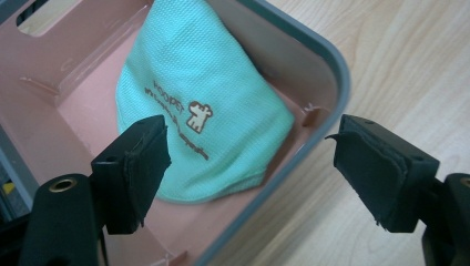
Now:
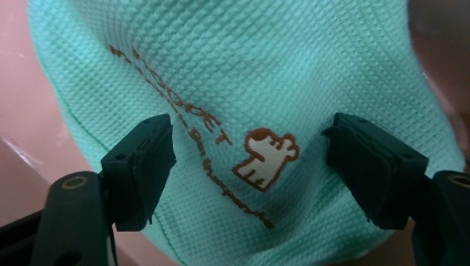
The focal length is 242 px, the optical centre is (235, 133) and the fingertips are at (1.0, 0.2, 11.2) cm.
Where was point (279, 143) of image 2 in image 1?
[202, 108]
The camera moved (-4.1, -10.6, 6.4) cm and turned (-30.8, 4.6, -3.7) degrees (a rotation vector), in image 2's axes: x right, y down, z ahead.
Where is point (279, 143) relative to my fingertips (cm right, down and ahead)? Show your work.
Match in image 1: (202, 108)
Lens distortion: small
Corrected for the turn = (202, 108) rotated by (30.8, -4.6, 3.7) degrees = (178, -53)
Disparity in y = -53 - 143 = -196 px
Pixels from centre = -53 - 133 = -186 px
Depth = (focal length * move down - pixels from centre * move ahead) / disparity = (242 * (-10.6) - (-186) * 6.4) / (-196) = (-2565.2 - (-1190.4)) / (-196) = -1374.8 / (-196) = 7.0 cm
Right of the camera = (x - centre x) * depth / focal length = (279 - 235) * 7.0 / 242 = 1.3 cm
Down from the camera = (y - centre y) * depth / focal length = (143 - 133) * 7.0 / 242 = 0.3 cm
From the fingertips = (right, down, depth) - fingertips = (1.3, 0.3, 7.0) - (1.0, 0.2, 11.2) = (0.3, 0.1, -4.2) cm
Between the fingers? maybe
